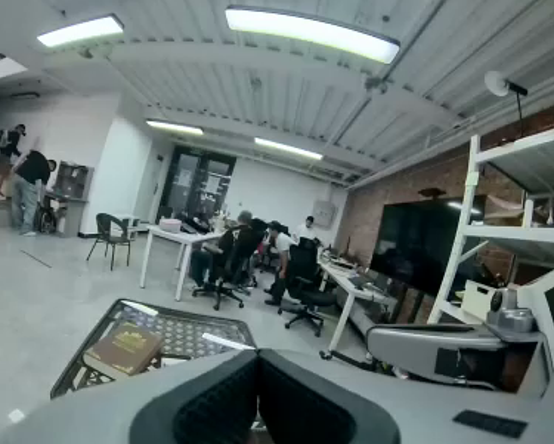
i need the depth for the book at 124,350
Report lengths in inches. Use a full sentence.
The estimated depth of the book at 124,350 from the camera is 18.8in.

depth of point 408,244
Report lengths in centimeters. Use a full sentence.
Seen from the camera, point 408,244 lies at a depth of 175.6cm.

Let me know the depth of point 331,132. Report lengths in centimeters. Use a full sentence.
From where the picture was taken, point 331,132 is about 362.4cm away.

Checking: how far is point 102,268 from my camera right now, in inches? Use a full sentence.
In this image, the depth of point 102,268 is roughly 92.1in.

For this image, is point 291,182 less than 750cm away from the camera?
Yep.

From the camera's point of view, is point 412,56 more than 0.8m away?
Yep.

